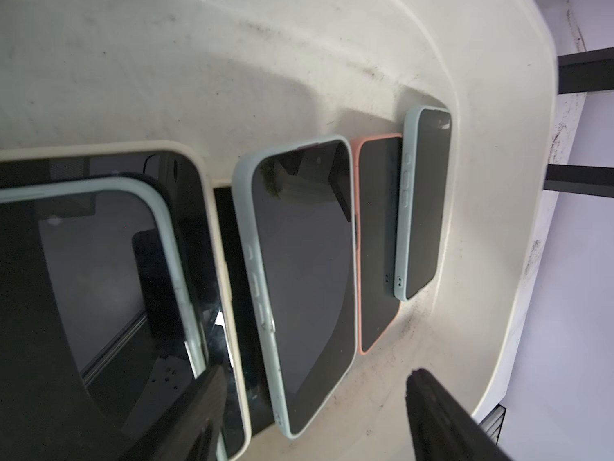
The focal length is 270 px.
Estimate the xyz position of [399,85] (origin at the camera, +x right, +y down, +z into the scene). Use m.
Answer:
(0.069, -0.101, 0.201)

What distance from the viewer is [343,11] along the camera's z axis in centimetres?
14.2

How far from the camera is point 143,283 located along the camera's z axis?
0.106 m

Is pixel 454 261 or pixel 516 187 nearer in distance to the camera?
pixel 516 187

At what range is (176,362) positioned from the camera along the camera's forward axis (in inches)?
4.65

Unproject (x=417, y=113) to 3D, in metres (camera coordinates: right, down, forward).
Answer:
(0.085, -0.084, 0.205)

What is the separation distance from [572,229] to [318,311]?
710 millimetres

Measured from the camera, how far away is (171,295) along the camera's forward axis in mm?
110

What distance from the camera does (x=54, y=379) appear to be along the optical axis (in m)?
0.103

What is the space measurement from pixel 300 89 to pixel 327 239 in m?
0.081

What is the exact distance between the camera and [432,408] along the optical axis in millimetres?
75

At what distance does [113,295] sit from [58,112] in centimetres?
6.5

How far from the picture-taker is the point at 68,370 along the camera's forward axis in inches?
4.09

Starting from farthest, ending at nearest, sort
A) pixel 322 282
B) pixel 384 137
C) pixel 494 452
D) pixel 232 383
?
1. pixel 384 137
2. pixel 322 282
3. pixel 232 383
4. pixel 494 452

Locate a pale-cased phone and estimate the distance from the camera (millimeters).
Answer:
[303,285], 151 millimeters

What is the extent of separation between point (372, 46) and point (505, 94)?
12.4 cm

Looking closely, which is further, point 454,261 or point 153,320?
point 454,261

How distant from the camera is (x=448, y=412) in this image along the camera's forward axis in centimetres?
7.2
